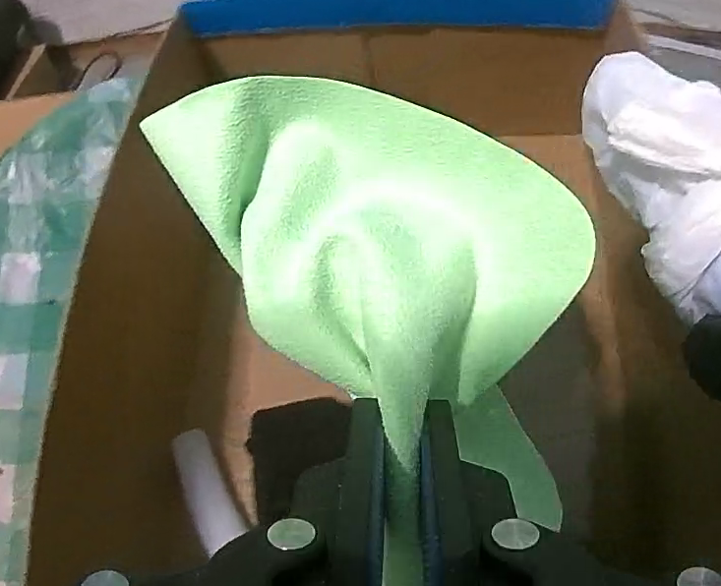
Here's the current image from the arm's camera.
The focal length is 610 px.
**Question:** please estimate depth for point (444, 554)
**Answer:** From the viewpoint of this photo, point (444, 554) is 7.7 cm away.

**Question:** Estimate the camera's range to the cardboard box at (162, 285).
**Answer:** The cardboard box at (162, 285) has a depth from the camera of 27.4 cm.

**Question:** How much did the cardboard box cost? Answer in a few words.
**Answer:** Can't tell from the photo.

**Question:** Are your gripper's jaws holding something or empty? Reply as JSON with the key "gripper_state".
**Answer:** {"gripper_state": "holding something"}

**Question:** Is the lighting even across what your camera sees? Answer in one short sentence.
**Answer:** No, the middle is brightly lit while parts of the surroundings are in shadow.

